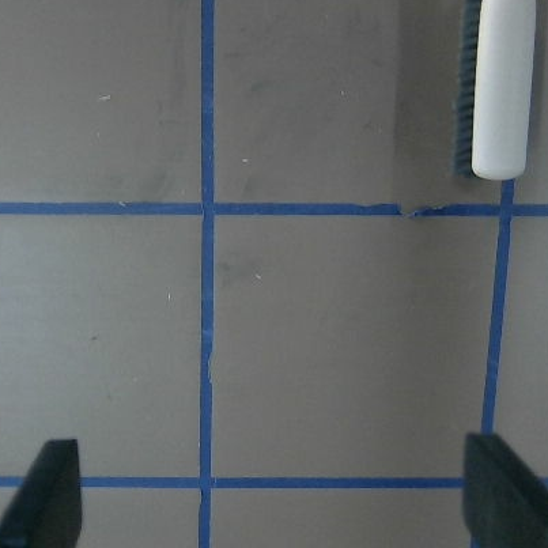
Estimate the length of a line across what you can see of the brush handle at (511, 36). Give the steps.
Physical span ≈ 3.7 cm
Endpoints: (479, 35), (534, 38)
Span in the image = √((534 − 479)² + (38 − 35)²) = 55 px
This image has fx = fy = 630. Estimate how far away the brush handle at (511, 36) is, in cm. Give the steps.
Depth = focal length × physical span ÷ span in the image = 630 × 3.7 ÷ 55 = 42.4 cm
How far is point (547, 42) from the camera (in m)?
0.480
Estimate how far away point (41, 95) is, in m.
0.486
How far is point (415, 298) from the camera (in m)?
0.513
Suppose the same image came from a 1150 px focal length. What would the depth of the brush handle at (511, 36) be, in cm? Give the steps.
Depth = focal length × physical span ÷ span in the image = 1150 × 3.7 ÷ 55 = 77.4 cm
